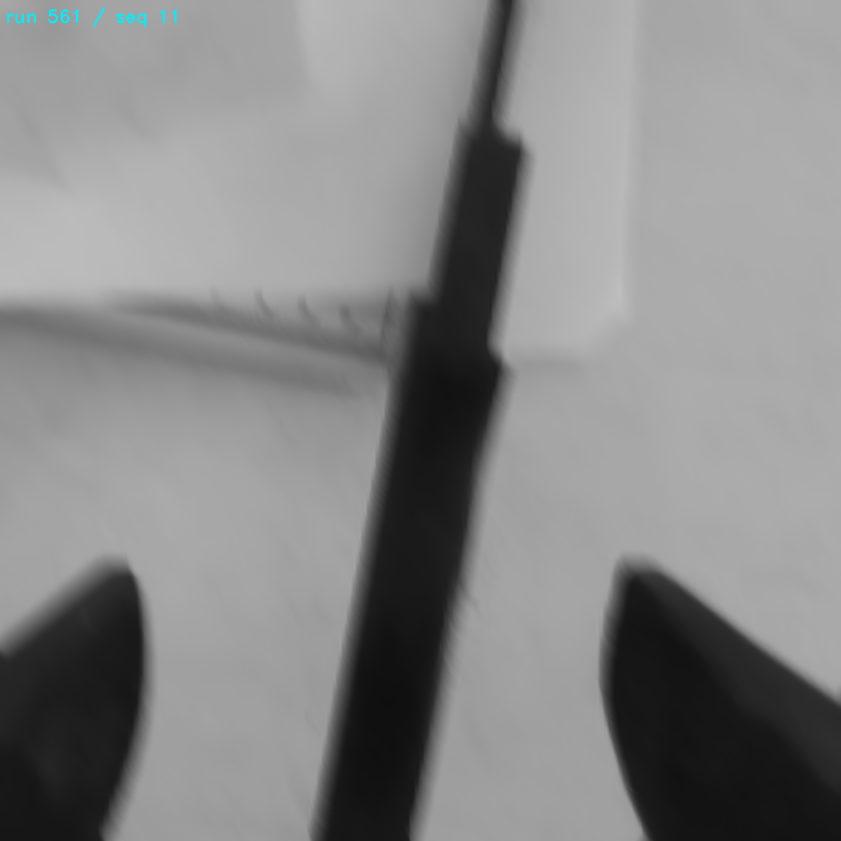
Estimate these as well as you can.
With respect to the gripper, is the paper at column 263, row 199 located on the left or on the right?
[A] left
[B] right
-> [A] left
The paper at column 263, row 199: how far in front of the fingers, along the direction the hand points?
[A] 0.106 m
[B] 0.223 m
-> [A] 0.106 m
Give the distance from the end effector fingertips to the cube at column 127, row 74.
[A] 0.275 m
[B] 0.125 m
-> [B] 0.125 m
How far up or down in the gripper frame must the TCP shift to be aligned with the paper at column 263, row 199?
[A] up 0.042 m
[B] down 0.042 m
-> [A] up 0.042 m
